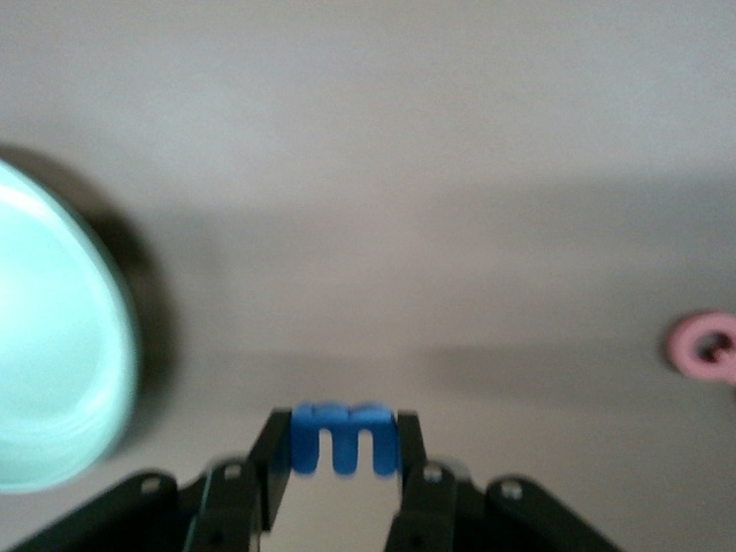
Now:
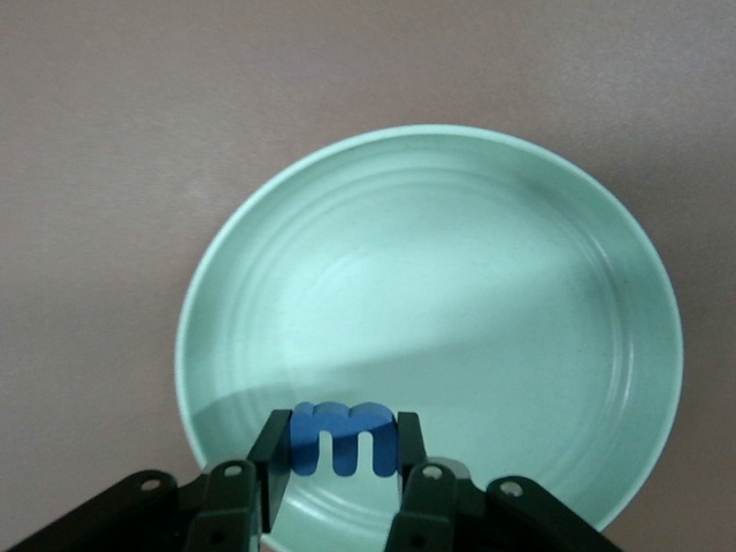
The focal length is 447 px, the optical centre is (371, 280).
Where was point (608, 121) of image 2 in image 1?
[126, 153]
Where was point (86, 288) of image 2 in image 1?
out of view
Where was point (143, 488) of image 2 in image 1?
on the gripper
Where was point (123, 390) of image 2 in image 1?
out of view
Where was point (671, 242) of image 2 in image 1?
[180, 259]
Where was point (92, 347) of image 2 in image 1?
out of view
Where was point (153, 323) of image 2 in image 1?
out of view
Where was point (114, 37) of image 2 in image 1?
out of view
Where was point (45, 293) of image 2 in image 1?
out of view
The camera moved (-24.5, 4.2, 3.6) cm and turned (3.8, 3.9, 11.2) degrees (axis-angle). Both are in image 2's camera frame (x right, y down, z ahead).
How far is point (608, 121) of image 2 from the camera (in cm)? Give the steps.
Same point in image 1: (126, 153)
Lens distortion: small
Without the rotation = (126, 153) rotated by (-3.8, -3.9, -11.2) degrees = (71, 234)
Shift in x = 71 − 608 = -537 px
Pixels from centre = 71 − 371 = -300 px
Depth = (focal length × move right − pixels from centre × move ahead) ÷ shift = (447 × (-24.5) − (-300) × 3.6) ÷ (-537) = (-10951.5 − (-1080)) ÷ (-537) = -9871.5 ÷ (-537) = 18.4 cm
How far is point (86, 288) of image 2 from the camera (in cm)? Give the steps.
Same point in image 1: out of view, so can't triangulate
Depth ≈ 20.0 cm
